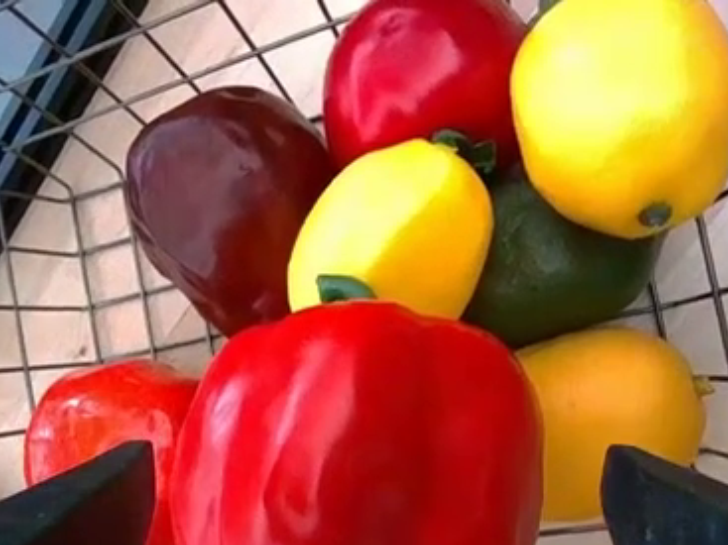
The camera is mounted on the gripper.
Please report the up or down distance, in the wrist camera image, between the gripper's pointing line and the dark maroon fruit at (219, 199). In centimetres, please. -> It's 3.6cm up.
how far to the red apple at (421, 72) from gripper tips in each direction
In centimetres, please. -> Estimate: 1.7cm right, 7.1cm up and 9.7cm forward.
Which way is the dark maroon fruit at (219, 199) from the fingertips, left or right, and how far? In centimetres, please. -> Probably 4.2cm left.
Can you tell me the distance from the gripper's fingers to the orange-yellow fruit at (615, 405)? In centimetres, please. -> I'd put it at 9.3cm.
What distance is the dark maroon fruit at (219, 199) from the camera at? In centimetres, please. -> The depth is 19.4cm.
